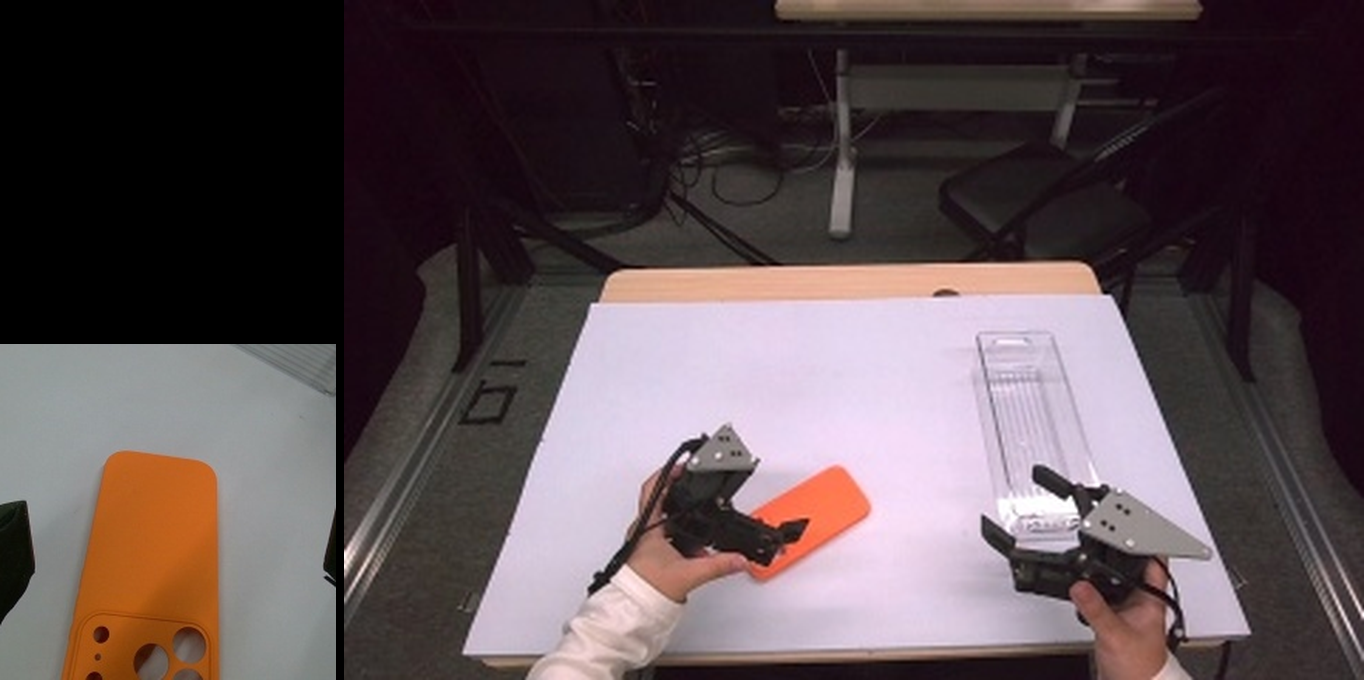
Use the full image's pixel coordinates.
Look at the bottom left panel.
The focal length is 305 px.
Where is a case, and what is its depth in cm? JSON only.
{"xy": [153, 570], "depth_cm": 16.7}
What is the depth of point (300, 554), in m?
0.197
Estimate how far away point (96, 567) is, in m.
0.165
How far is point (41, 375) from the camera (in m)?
0.246
